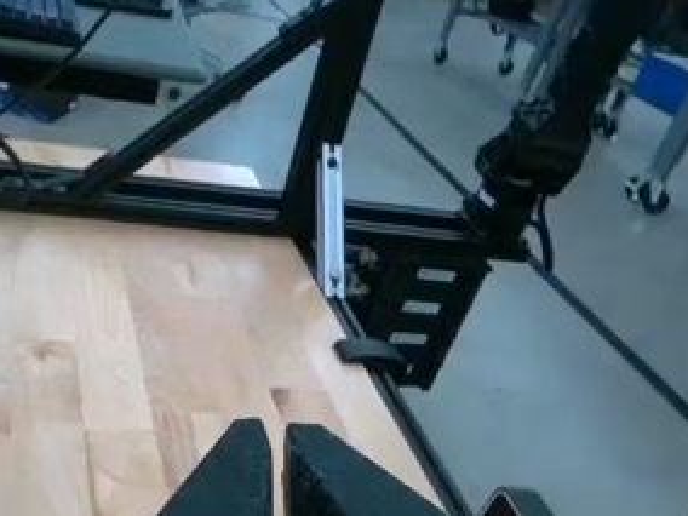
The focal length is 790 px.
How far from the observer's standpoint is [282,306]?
692 millimetres

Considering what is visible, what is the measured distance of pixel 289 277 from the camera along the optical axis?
0.747 meters

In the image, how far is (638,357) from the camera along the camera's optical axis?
2842mm

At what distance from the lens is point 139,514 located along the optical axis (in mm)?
432

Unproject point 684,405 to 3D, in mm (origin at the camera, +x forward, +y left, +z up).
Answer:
(2636, -1037, -466)

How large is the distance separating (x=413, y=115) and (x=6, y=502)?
4097 millimetres

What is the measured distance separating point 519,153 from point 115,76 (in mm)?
510

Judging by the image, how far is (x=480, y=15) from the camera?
5.804 meters

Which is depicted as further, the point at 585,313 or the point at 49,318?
the point at 585,313

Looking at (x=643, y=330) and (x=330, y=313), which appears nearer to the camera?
(x=330, y=313)

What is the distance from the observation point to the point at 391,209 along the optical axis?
0.923m

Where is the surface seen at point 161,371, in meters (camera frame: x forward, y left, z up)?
(0.557, 0.134, -0.083)

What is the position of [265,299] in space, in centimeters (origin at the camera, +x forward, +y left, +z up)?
(69.6, 7.1, -3.7)

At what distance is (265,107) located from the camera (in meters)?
3.500

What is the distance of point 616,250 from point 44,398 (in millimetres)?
3477

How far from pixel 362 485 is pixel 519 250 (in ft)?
2.906

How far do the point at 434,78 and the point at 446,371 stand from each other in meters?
3.166

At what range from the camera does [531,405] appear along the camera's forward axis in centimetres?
242.4

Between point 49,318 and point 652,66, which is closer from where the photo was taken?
point 49,318

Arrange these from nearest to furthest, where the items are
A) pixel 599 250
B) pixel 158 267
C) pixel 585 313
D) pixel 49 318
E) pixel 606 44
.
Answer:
pixel 49 318 → pixel 158 267 → pixel 606 44 → pixel 585 313 → pixel 599 250

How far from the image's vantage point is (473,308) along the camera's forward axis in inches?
113.07

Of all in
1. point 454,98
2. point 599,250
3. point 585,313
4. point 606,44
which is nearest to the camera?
point 606,44

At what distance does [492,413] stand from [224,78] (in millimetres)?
1774
